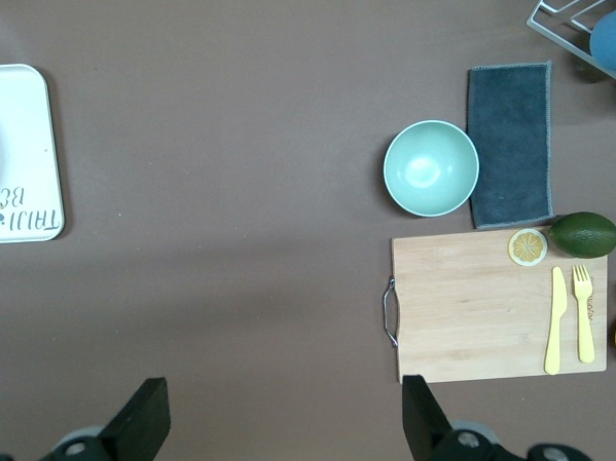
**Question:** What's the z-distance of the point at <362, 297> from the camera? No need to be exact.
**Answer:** about 62 cm

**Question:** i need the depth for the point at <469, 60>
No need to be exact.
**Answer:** about 58 cm

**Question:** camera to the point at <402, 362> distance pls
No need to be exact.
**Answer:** about 62 cm

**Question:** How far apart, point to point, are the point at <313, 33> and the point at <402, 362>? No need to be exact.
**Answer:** about 52 cm

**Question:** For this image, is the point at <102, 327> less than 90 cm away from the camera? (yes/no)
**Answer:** yes

